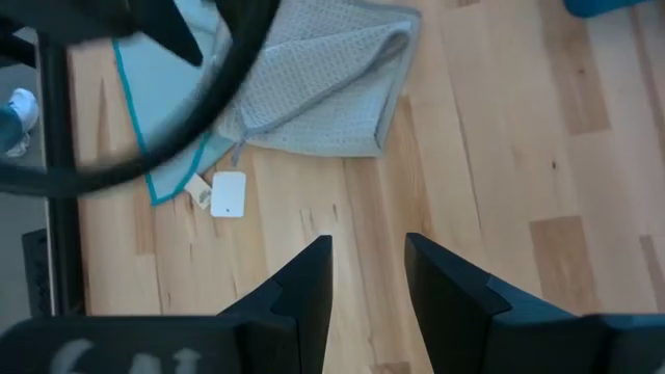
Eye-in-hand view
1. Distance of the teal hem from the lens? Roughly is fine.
Somewhere near 15 inches.
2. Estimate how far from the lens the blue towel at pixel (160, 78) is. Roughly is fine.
Close to 16 inches.
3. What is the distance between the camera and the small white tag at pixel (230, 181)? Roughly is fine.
Estimated at 15 inches.
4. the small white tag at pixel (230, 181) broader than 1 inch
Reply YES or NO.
YES
